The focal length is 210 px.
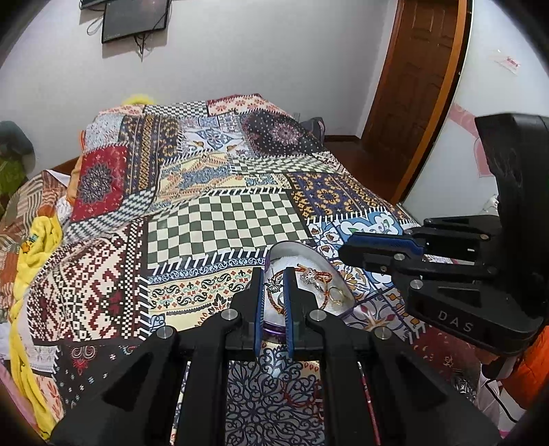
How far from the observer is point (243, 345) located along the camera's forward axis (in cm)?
6.5

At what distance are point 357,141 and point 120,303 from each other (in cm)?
243.0

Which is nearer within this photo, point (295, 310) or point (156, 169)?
point (295, 310)

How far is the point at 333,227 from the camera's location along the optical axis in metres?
0.294

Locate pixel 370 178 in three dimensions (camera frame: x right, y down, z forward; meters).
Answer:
(0.822, -0.374, 1.671)

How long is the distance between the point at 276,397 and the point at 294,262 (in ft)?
0.437

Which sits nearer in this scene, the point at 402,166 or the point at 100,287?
the point at 100,287

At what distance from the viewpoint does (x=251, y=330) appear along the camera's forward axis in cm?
7.1

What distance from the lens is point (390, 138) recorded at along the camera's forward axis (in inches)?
66.63

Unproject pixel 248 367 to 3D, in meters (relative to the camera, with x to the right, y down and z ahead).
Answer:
(-0.023, 0.124, 0.146)

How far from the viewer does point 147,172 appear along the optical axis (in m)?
0.437

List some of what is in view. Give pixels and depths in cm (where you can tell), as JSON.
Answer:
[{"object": "dark screen", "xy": [136, 20]}, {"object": "sparkling silver ring", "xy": [308, 275]}, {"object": "wooden door", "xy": [411, 85], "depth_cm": 127.7}, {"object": "patchwork bedspread", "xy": [223, 223], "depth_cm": 25.9}, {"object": "heart-shaped tin", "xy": [302, 245], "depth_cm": 21.9}, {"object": "small silver leaf charm", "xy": [272, 285], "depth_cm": 18.7}]

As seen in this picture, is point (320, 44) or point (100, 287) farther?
point (320, 44)

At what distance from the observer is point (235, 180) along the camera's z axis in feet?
1.070

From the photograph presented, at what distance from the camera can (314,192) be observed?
0.347m

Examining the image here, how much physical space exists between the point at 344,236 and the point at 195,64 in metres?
1.357

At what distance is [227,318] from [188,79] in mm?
1445

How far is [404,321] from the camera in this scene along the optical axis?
0.177m
